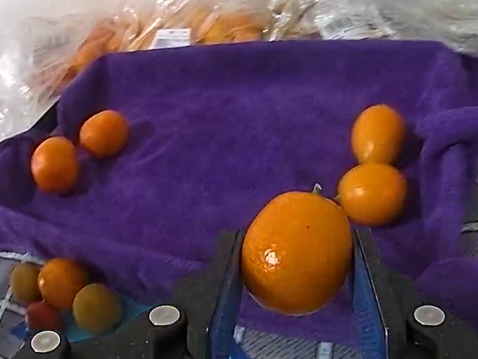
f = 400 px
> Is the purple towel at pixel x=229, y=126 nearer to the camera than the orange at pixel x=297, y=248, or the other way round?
The orange
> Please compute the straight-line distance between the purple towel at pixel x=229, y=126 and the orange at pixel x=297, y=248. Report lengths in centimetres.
Around 20.1 cm
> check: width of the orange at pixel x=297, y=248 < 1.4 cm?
Nope
